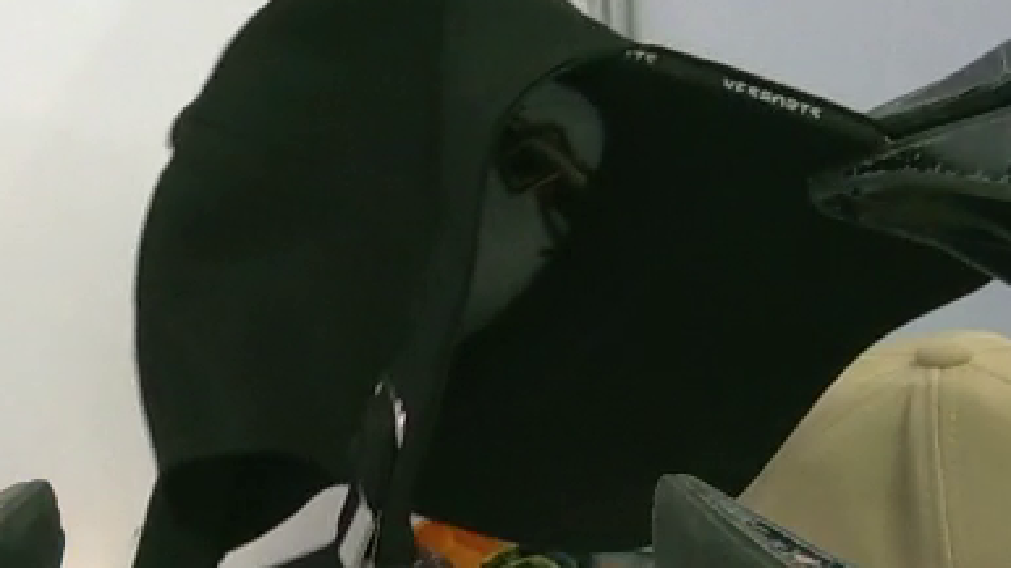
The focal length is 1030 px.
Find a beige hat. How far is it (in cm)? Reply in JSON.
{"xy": [1007, 480], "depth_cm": 28.6}
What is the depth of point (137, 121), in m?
0.641
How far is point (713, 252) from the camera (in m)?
0.269
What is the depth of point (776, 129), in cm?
21.2
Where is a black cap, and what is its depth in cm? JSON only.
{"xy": [564, 286], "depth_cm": 29.5}
